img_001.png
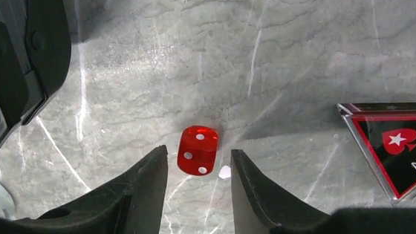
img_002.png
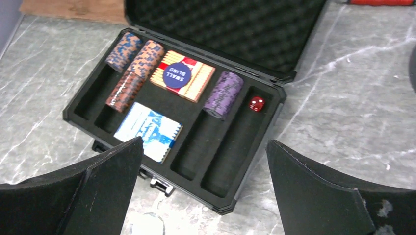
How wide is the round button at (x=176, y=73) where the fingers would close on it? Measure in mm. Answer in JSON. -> {"answer_mm": 48}
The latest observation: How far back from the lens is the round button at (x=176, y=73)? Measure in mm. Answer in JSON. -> {"answer_mm": 348}
